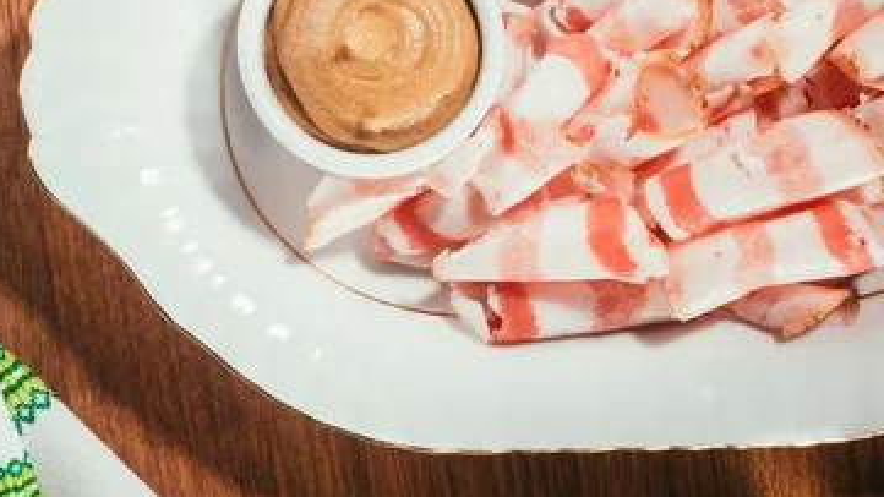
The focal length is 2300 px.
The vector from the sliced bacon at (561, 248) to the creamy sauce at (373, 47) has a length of 7.8 centimetres.
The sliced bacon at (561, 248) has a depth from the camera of 63.8 centimetres.
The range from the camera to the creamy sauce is 61.5 centimetres.
